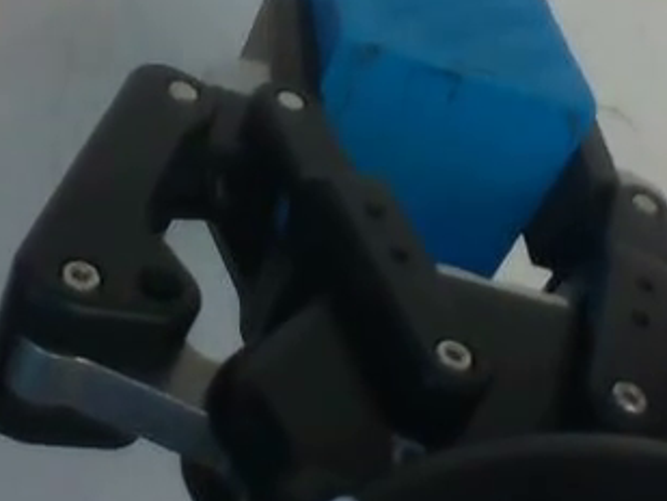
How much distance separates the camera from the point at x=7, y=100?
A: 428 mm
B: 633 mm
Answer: A
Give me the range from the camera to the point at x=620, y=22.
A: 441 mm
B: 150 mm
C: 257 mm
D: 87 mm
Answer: A
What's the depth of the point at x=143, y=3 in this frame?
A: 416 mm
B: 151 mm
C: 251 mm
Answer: A
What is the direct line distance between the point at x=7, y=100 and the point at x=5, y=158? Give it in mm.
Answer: 22 mm
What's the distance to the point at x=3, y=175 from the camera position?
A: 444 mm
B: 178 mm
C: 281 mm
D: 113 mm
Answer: A
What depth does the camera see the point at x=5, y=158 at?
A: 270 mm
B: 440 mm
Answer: B
